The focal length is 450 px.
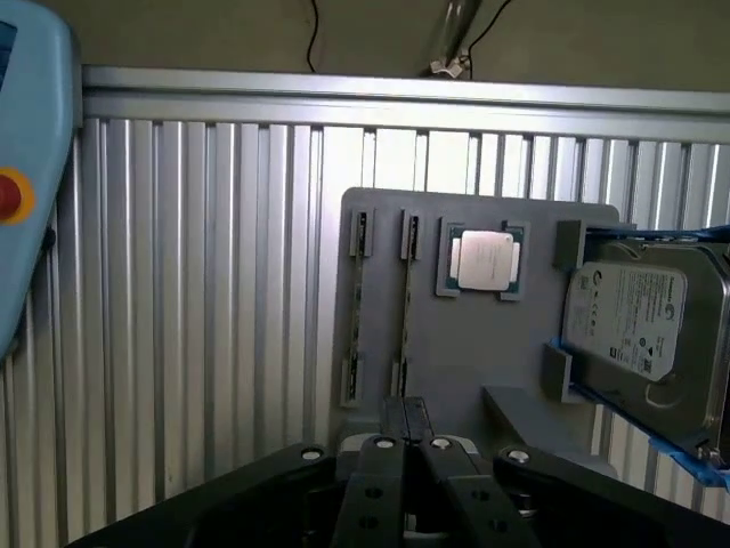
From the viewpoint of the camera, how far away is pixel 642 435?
35.7 centimetres

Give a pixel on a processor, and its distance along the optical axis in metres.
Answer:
[483, 258], 0.321 metres

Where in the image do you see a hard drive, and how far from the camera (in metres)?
(640, 319), 0.245 metres

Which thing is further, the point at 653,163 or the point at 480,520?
the point at 653,163

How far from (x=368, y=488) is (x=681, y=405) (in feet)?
0.65

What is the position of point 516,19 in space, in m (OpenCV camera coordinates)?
(0.388, -0.661, 1.134)

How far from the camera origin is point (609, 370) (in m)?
0.27

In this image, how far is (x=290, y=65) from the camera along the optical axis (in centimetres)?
115.0

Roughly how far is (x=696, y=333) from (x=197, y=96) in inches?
13.68

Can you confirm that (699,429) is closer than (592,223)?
Yes

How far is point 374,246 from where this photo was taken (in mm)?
335

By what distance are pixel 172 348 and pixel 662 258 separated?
1.095 feet

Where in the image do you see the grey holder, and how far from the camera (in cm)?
[478,354], 34.1 cm

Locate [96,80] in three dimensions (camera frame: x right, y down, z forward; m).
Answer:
(-0.200, -0.149, 0.332)

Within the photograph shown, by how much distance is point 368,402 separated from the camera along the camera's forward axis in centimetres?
34.4

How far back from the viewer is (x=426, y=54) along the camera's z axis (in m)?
1.13

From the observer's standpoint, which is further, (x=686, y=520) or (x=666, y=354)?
(x=666, y=354)

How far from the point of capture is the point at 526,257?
1.065 ft

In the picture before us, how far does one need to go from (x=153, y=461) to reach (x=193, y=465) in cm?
3.2

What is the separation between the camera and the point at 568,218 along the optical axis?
0.33 meters
